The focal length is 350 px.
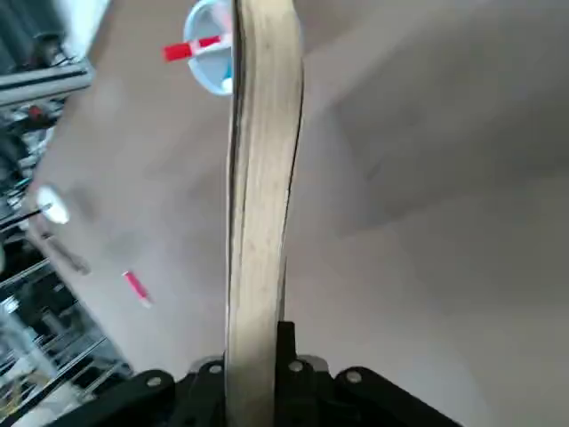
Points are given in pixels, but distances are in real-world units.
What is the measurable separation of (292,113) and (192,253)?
73.5cm

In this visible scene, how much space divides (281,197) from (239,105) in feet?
0.078

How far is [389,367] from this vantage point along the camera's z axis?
1.892 ft

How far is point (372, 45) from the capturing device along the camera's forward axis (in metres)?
0.354

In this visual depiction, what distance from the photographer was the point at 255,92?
77mm

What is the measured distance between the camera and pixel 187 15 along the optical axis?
470 millimetres

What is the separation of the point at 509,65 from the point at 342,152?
0.627 ft

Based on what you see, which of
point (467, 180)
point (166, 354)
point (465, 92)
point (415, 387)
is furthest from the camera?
point (166, 354)

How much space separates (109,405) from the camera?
94 millimetres

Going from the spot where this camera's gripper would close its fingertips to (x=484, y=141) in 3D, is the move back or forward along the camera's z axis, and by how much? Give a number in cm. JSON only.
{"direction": "forward", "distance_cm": 18.1}

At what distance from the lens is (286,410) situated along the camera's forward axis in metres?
0.082

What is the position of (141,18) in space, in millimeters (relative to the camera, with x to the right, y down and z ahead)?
(-220, -300, 521)

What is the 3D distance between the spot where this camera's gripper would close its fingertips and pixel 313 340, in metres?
0.547

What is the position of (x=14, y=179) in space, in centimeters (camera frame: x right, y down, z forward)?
(-95.6, -12.6, 120.4)

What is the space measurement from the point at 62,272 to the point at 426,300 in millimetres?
1625

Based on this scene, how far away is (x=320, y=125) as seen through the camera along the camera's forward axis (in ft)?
1.423

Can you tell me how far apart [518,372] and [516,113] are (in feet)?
1.096

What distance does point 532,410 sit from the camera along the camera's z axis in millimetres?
456

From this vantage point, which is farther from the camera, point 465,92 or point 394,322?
point 394,322

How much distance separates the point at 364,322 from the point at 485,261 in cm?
22.8

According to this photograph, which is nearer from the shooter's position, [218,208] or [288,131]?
[288,131]

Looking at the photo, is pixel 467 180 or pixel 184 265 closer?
pixel 467 180

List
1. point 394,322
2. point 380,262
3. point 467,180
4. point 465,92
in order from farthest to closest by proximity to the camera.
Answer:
point 394,322
point 380,262
point 467,180
point 465,92

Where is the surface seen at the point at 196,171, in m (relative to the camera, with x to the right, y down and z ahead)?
(-0.160, -0.079, 0.623)

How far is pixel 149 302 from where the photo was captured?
3.568 feet

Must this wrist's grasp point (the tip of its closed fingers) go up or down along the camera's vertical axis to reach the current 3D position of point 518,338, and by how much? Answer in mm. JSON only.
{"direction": "down", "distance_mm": 96}

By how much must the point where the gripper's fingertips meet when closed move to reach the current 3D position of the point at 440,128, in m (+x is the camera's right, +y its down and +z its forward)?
(0.169, -0.144, 0.199)
